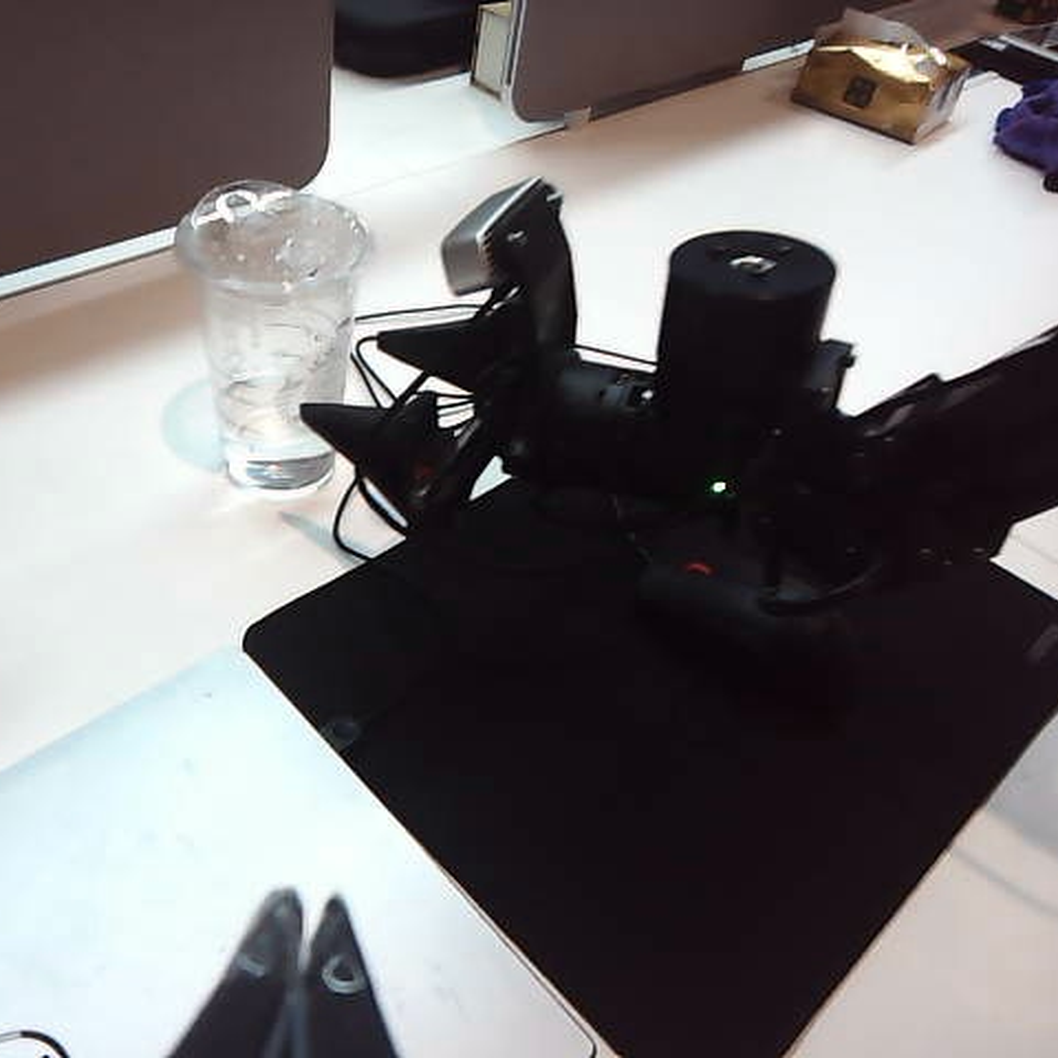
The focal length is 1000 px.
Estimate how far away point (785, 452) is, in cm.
39.7
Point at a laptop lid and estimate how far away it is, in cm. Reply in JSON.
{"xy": [82, 884], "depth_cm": 37.9}
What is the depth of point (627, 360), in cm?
68.8
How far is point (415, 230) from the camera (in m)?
0.800
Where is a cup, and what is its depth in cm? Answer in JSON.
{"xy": [272, 331], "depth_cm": 47.8}
